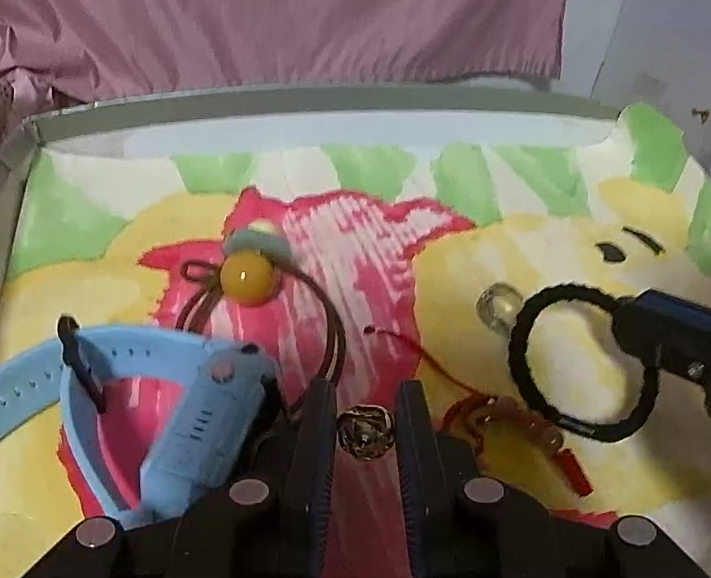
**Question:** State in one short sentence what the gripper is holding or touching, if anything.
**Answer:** The gripper has a small, round, dark and gold patterned object between its fingers.

**Question:** Could you estimate how far the spot located at x=363, y=432 is from the camera, in inches?
**Answer:** 4.9 inches

**Question:** How far does the surface at x=13, y=32 lie from the point of view of this shot, in inches?
**Answer:** 30.3 inches

**Question:** what is distance between the surface at x=189, y=270 and the surface at x=403, y=205
Answer in inches.
**Answer:** 3.8 inches

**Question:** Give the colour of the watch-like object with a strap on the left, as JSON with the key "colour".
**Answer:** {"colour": "light blue"}

**Question:** need distance the spot located at x=363, y=432 to the surface at x=669, y=12
Answer in inches.
**Answer:** 49.5 inches

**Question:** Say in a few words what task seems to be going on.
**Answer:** Picking up small accessories

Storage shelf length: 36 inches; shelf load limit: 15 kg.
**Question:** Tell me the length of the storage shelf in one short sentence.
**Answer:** The storage shelf is 36 inches long.

